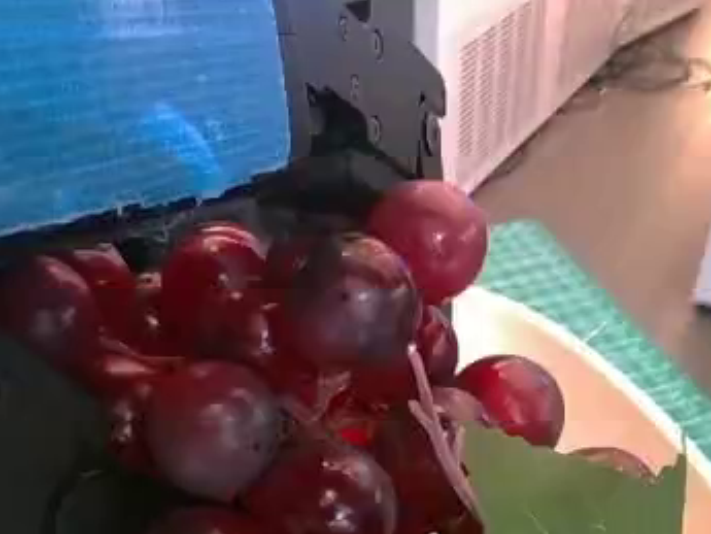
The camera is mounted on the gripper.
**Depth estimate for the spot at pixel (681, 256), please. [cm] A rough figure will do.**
166 cm

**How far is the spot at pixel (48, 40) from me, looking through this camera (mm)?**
62 mm

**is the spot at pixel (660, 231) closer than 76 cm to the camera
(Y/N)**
N

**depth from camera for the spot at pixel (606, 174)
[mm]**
1987 mm

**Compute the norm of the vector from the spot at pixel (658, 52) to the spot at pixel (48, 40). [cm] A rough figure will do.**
285 cm

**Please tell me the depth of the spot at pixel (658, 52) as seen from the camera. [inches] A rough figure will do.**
105 in

